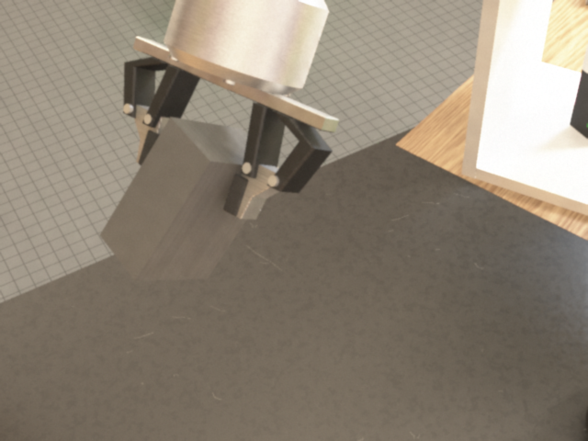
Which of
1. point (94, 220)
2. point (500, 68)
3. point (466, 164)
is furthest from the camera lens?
point (94, 220)

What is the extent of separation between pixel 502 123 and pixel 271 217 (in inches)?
9.99

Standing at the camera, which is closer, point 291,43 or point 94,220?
point 291,43

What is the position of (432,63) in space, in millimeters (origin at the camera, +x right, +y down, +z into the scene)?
(318, -360, 2177)

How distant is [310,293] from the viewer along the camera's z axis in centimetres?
82.7

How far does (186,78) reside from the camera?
0.43 metres

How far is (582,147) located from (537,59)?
0.13 m

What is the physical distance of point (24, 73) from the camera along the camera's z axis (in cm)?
220.9

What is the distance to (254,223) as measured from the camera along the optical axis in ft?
2.91

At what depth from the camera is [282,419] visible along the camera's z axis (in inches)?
29.14

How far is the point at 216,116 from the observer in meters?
2.08

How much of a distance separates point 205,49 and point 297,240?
50.0 cm

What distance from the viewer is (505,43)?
844mm

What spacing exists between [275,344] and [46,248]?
1.13 m

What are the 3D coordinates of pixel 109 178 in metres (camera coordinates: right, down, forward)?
(-0.379, -0.086, 1.949)

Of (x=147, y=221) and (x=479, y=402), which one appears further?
(x=479, y=402)

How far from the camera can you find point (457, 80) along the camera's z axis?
2131 millimetres
